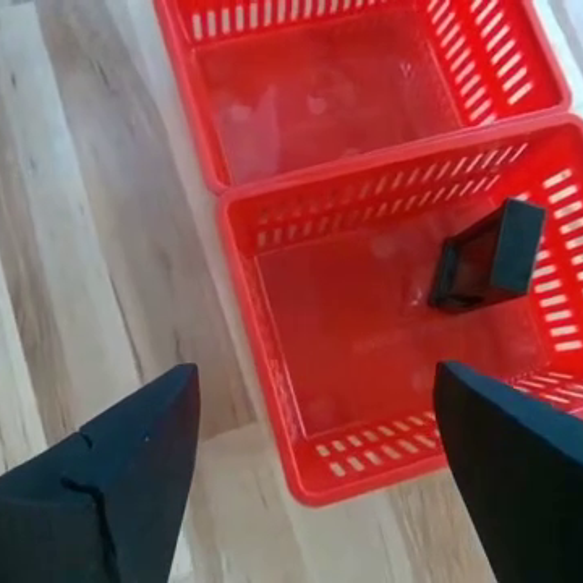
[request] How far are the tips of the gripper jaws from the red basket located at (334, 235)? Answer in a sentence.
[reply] It measures 14.7 centimetres.
